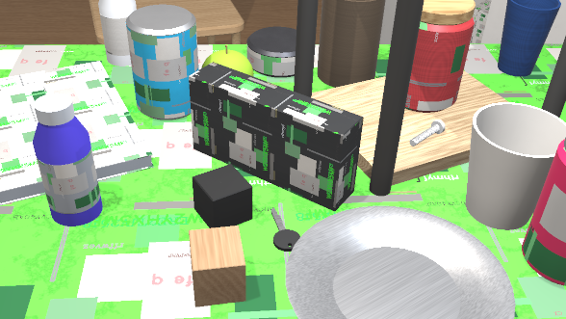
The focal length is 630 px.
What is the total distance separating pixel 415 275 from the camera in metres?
0.53

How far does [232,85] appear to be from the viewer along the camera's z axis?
61.2cm

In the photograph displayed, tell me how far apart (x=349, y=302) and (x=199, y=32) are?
4.921 ft

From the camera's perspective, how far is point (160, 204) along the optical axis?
602 mm

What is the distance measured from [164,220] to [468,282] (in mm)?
278

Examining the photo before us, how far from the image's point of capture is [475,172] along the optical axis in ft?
1.88

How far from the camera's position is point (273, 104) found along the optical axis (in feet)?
1.92

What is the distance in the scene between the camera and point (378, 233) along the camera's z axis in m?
0.56

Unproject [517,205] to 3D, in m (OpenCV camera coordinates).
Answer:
(0.213, 0.042, 0.563)

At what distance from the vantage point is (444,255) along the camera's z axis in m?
0.55

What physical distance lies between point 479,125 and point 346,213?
0.15 m

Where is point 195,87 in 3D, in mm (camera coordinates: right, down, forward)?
(-86, -71, 626)

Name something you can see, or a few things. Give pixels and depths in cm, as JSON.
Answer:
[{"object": "cup", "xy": [526, 30], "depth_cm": 79.2}, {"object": "box", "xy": [275, 134], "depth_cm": 59.5}]

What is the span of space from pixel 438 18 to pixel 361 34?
0.390 feet

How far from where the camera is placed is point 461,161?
0.67 metres
